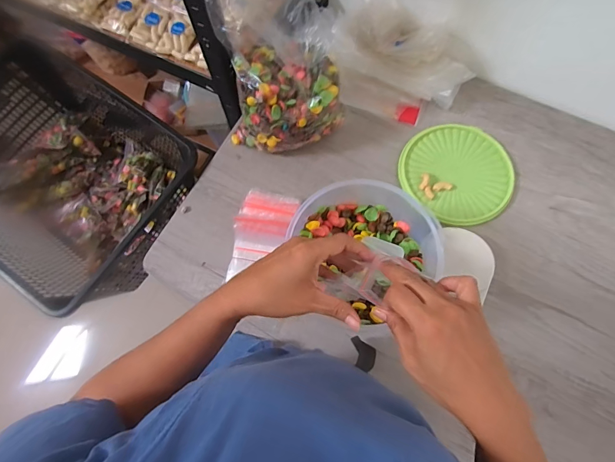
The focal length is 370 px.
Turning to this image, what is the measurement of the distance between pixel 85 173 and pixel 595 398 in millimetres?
1163

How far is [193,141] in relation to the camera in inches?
41.80

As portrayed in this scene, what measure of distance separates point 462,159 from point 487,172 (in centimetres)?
5.1

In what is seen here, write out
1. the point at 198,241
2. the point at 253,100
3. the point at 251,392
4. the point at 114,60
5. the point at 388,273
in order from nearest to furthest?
the point at 251,392 < the point at 388,273 < the point at 253,100 < the point at 198,241 < the point at 114,60

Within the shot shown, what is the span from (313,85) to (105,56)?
778 mm

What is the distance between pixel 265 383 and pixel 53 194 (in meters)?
0.903

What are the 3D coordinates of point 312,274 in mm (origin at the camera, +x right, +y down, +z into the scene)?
(3, 41, 353)

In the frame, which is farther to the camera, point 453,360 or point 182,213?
point 182,213

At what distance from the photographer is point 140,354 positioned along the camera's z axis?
35.6 centimetres

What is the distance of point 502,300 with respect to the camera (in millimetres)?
655

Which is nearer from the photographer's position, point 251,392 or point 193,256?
point 251,392

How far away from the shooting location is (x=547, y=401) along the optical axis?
0.612 meters

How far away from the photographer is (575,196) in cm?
71.5

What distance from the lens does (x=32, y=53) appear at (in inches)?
33.08

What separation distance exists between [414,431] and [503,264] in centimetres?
47.2

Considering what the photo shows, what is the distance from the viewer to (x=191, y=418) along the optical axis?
23.9 centimetres

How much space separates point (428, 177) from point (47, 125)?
3.135 ft

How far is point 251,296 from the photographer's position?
13.42 inches

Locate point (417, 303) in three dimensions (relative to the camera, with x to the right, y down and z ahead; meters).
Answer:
(0.090, 0.060, 0.314)

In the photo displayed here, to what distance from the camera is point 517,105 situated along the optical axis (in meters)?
0.781

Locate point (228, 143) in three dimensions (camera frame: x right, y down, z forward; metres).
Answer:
(-0.163, -0.178, 0.746)

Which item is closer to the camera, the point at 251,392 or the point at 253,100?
the point at 251,392

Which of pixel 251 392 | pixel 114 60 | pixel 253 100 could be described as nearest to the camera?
pixel 251 392
